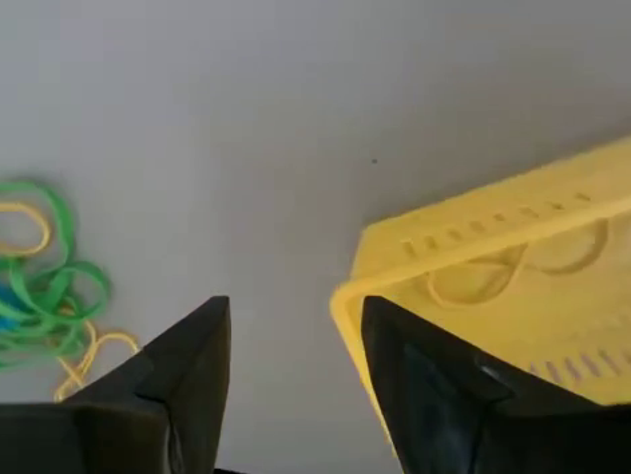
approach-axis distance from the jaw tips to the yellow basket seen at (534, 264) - 6 centimetres.
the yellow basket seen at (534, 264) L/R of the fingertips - Right.
